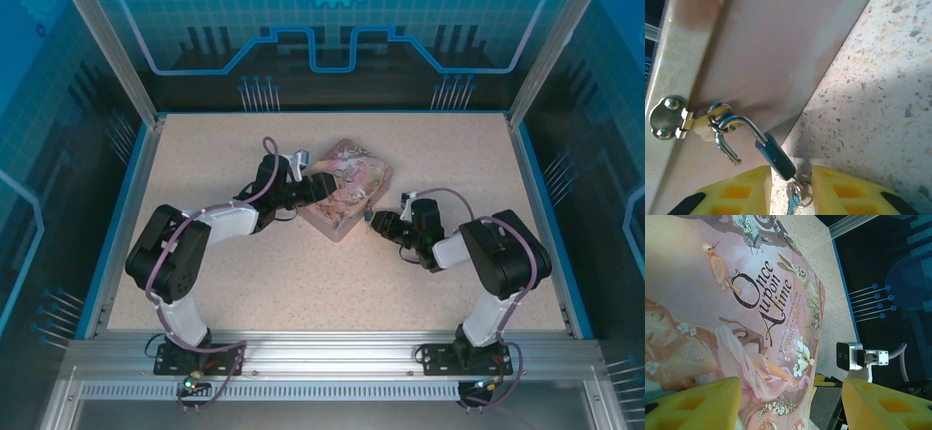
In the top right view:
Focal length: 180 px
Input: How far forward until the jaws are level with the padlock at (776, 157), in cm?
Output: 0.8 centimetres
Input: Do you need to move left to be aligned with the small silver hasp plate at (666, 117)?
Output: yep
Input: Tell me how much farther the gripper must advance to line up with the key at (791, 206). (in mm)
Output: 6 millimetres
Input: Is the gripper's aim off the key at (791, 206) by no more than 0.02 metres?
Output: nope
